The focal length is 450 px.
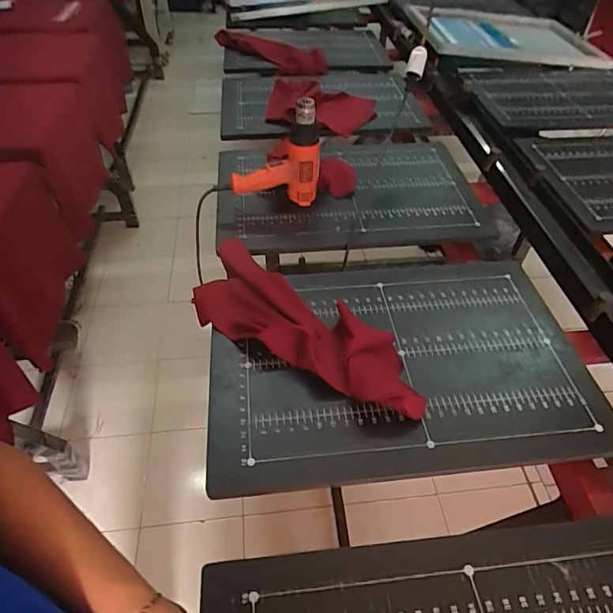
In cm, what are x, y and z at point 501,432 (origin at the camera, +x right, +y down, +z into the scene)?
(27.9, 18.1, 64.5)

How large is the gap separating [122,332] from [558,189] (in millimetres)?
1740

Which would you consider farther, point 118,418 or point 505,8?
point 505,8

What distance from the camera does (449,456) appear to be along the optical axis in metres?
0.625

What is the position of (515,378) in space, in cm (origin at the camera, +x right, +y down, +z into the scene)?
(33.1, 11.4, 71.1)

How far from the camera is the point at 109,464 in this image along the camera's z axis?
5.373 ft

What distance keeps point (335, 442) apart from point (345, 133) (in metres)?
1.089

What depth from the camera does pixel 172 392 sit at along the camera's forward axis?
1.817m

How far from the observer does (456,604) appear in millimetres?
503

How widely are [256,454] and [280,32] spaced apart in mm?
1882

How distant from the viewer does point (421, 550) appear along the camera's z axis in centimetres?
54.3

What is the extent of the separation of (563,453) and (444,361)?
0.209 metres

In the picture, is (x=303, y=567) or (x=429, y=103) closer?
(x=303, y=567)

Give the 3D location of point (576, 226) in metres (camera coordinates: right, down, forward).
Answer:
(0.596, -0.177, 0.992)

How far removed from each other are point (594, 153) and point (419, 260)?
63.8cm

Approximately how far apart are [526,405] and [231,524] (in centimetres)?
107.8

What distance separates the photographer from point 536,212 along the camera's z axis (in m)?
1.074

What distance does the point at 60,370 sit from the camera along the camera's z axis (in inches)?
70.13

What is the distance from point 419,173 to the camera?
1.147 meters

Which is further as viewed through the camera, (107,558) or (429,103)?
(429,103)

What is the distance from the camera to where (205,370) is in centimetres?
187.0

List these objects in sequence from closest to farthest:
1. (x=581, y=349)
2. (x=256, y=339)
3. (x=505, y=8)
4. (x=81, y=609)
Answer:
(x=81, y=609) → (x=256, y=339) → (x=581, y=349) → (x=505, y=8)

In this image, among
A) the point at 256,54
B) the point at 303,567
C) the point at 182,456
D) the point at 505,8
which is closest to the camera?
the point at 303,567
